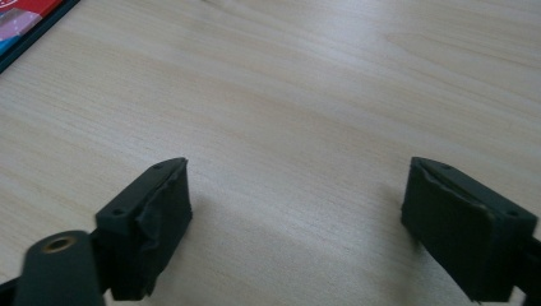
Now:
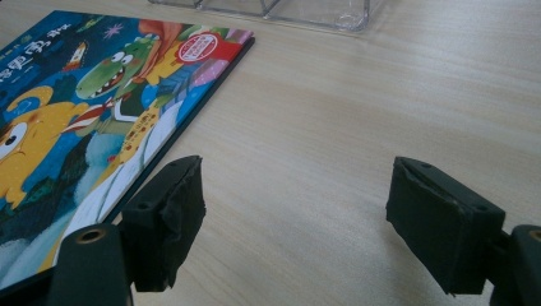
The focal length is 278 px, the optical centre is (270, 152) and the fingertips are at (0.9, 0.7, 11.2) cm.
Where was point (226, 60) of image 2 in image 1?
[37, 13]
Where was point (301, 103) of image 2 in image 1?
[131, 71]
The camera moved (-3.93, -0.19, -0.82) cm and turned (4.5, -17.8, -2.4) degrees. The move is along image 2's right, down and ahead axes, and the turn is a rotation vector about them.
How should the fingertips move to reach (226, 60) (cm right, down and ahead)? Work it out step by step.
Same point in image 1: (37, 13)
Lens distortion: small
With the camera's turn undone = (37, 13) rotated by (-4.5, 17.8, 2.4) degrees = (165, 54)
Disparity in x = 165 - 226 = -61 px
Pixels from centre = 165 - 270 = -105 px
Depth = (focal length × move right - pixels from centre × move ahead) / disparity = (278 × (-3.93) - (-105) × (-0.82)) / (-61) = (-1092.54 - 86.1) / (-61) = -1178.64 / (-61) = 19.3 cm
Right of the camera = (x - centre x) × depth / focal length = (226 - 270) × 19.3 / 278 = -3.1 cm
Down from the camera = (y - centre y) × depth / focal length = (60 - 152) × 19.3 / 278 = -6.4 cm
Offset = (right, down, depth) - fingertips = (-3.1, -6.4, 19.3) - (0.9, 0.7, 11.2) = (-4.0, -7.1, 8.1) cm
Would closing now pinch that exact spot? no
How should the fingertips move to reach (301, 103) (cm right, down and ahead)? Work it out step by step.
Same point in image 1: (131, 71)
Lens distortion: small
With the camera's turn undone = (131, 71) rotated by (-4.5, 17.8, 2.4) degrees = (231, 97)
Disparity in x = 231 - 301 = -70 px
Pixels from centre = 231 - 270 = -39 px
Depth = (focal length × move right - pixels from centre × move ahead) / disparity = (278 × (-3.93) - (-39) × (-0.82)) / (-70) = (-1092.54 - 31.98) / (-70) = -1124.52 / (-70) = 16.1 cm
Right of the camera = (x - centre x) × depth / focal length = (301 - 270) × 16.1 / 278 = 1.8 cm
Down from the camera = (y - centre y) × depth / focal length = (103 - 152) × 16.1 / 278 = -2.8 cm
Offset = (right, down, depth) - fingertips = (1.8, -2.8, 16.1) - (0.9, 0.7, 11.2) = (0.9, -3.5, 4.9) cm
Would closing now pinch that exact spot? no
